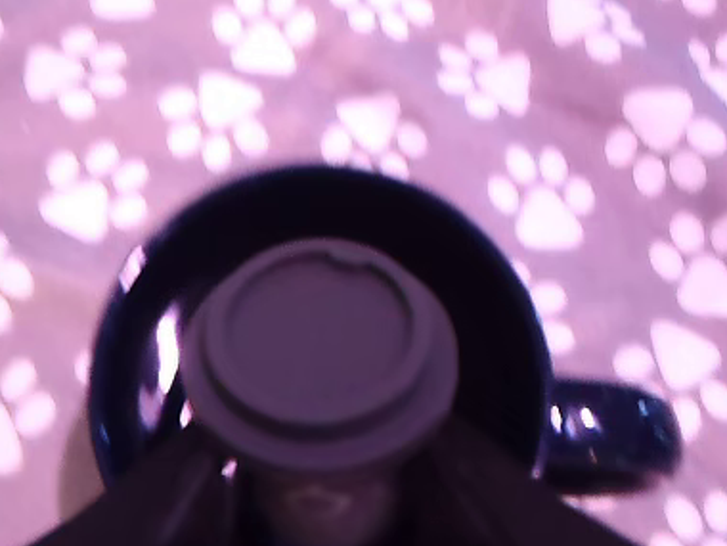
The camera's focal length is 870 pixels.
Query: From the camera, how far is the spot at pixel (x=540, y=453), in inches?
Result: Roughly 6.1 inches.
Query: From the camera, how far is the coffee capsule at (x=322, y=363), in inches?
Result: Roughly 4.0 inches.
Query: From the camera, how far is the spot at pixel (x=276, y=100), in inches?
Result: Roughly 10.9 inches.
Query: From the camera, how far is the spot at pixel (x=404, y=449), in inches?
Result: Roughly 3.9 inches.
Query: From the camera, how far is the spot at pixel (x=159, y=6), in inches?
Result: Roughly 11.0 inches.
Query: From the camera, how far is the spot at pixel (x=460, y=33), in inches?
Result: Roughly 11.4 inches.
